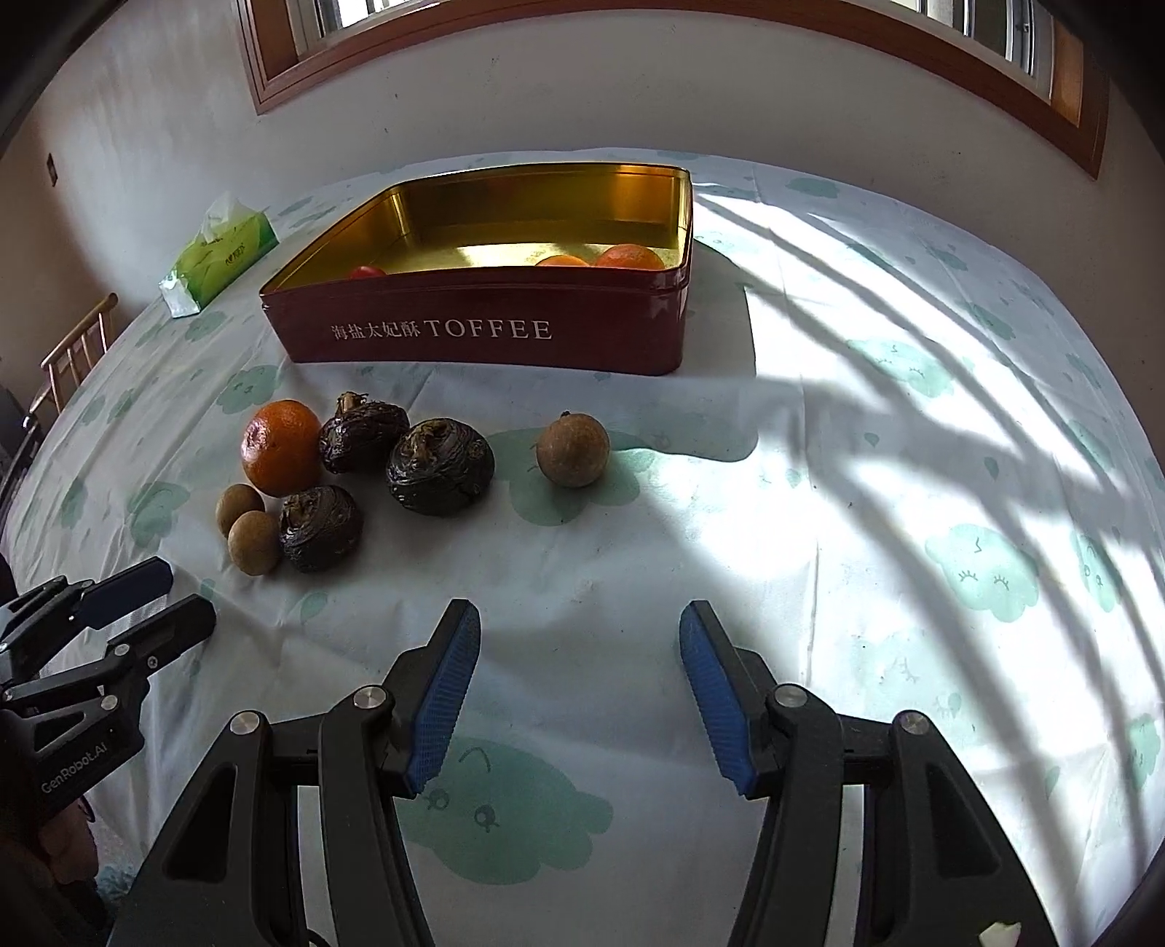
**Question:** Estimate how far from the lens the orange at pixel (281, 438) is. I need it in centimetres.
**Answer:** Approximately 14.6 centimetres.

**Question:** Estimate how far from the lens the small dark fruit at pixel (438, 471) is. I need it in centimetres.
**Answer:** Approximately 14.1 centimetres.

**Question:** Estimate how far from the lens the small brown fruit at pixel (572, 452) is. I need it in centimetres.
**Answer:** Approximately 14.5 centimetres.

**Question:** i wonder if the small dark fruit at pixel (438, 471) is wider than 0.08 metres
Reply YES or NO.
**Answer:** NO.

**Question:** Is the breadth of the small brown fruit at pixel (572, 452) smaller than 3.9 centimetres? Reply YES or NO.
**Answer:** YES.

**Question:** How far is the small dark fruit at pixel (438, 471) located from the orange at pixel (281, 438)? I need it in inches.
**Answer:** approx 2.8 inches

